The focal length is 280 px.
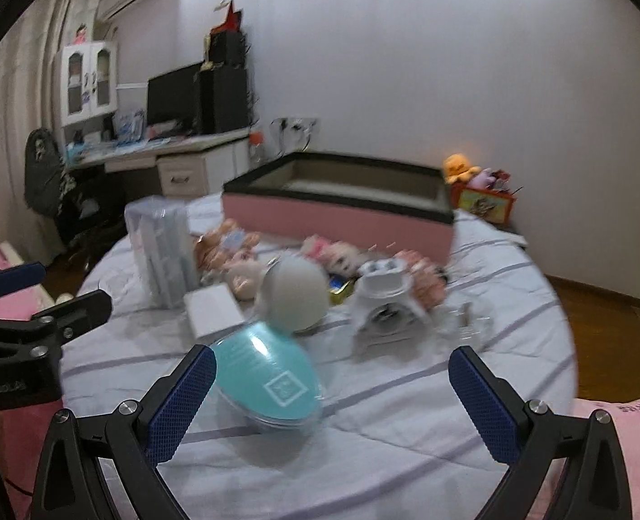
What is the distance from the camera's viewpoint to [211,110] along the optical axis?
1.14m

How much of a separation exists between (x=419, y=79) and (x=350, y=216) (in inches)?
49.47

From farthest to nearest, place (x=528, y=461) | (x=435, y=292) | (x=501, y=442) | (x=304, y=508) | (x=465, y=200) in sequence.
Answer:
(x=465, y=200)
(x=435, y=292)
(x=304, y=508)
(x=501, y=442)
(x=528, y=461)

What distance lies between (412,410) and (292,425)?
0.07 m

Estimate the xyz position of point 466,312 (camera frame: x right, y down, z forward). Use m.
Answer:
(0.121, 0.043, 0.205)

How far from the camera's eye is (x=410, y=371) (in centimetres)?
16.3

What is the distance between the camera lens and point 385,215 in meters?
0.27

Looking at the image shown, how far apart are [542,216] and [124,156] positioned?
233.9 cm

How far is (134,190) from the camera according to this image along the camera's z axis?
6.656 ft

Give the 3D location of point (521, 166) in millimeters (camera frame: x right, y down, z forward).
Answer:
(1051, -508, 1126)

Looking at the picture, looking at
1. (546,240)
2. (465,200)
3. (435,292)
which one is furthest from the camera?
(546,240)

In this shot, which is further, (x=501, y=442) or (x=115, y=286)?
(x=115, y=286)

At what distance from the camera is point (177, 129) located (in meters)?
1.50

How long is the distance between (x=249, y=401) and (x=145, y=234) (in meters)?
0.14

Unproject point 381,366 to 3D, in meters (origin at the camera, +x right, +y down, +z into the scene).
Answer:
(0.040, 0.069, 0.168)

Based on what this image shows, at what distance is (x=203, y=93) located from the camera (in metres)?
1.10

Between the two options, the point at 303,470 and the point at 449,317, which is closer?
the point at 303,470

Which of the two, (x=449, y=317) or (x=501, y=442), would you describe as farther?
(x=449, y=317)

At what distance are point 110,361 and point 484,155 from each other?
1.55 metres

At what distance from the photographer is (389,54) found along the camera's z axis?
1.07 m

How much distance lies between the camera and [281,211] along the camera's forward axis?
30.4cm

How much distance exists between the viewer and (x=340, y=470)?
0.11 meters

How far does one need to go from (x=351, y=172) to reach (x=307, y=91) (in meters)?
1.10
